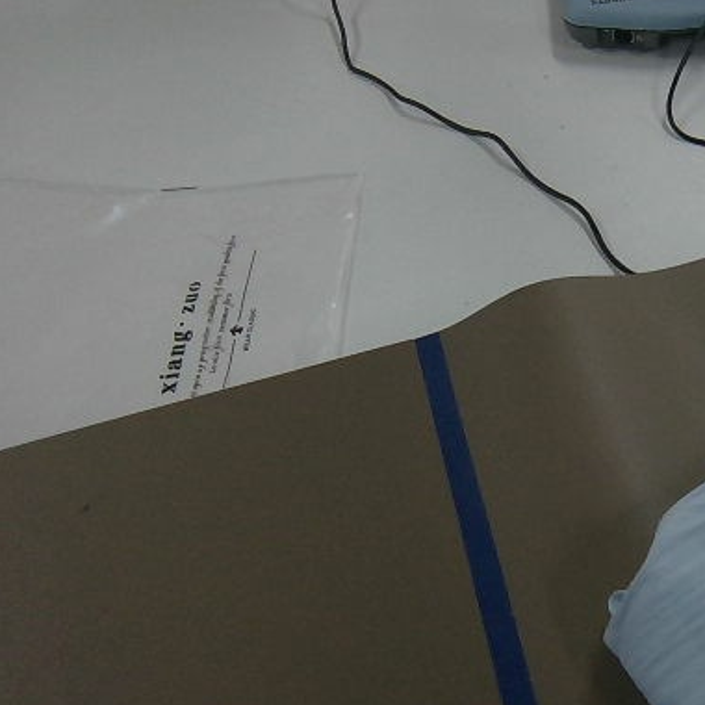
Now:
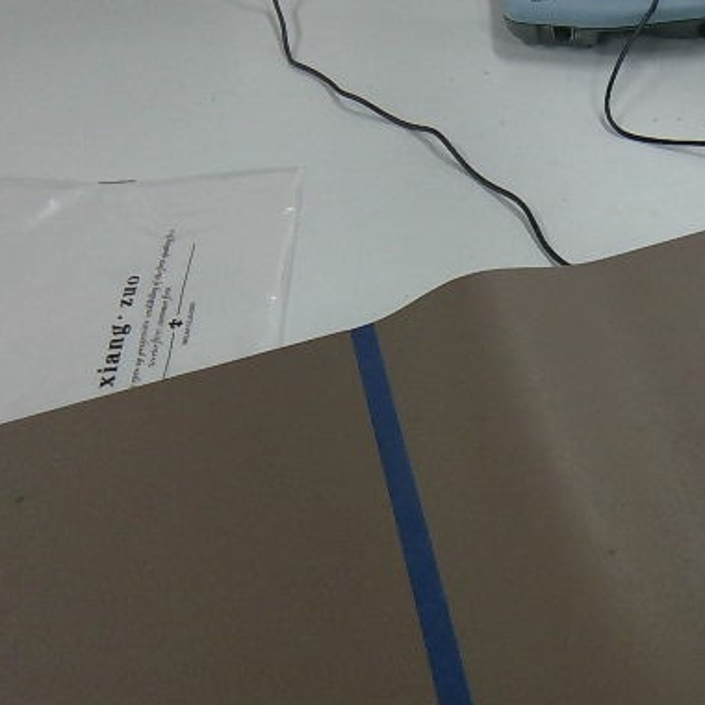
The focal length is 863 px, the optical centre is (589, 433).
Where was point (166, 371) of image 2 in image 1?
[227, 379]
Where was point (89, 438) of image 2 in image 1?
[154, 448]
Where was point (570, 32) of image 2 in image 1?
[631, 35]
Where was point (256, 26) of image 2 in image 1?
[317, 33]
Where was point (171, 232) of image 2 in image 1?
[232, 239]
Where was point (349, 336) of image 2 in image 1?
[414, 346]
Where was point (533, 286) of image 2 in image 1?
[601, 297]
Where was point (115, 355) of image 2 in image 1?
[177, 361]
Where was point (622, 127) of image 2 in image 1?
[684, 130]
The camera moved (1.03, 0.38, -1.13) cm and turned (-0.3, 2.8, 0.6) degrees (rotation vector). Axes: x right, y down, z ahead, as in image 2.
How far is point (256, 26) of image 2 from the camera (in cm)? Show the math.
Same point in image 1: (317, 33)
Lens distortion: small
Corrected for the turn = (317, 33) rotated by (0.3, -2.8, -0.6) degrees = (265, 24)
Shift in x = 265 - 256 = 9 px, too small to triangulate
Depth by eye ≈ 68.1 cm
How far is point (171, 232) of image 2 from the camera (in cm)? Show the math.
Same point in image 1: (232, 239)
Lens distortion: small
Corrected for the turn = (232, 239) rotated by (0.3, -2.8, -0.6) degrees = (179, 234)
Shift in x = 179 - 171 = 8 px, too small to triangulate
Depth by eye ≈ 54.3 cm
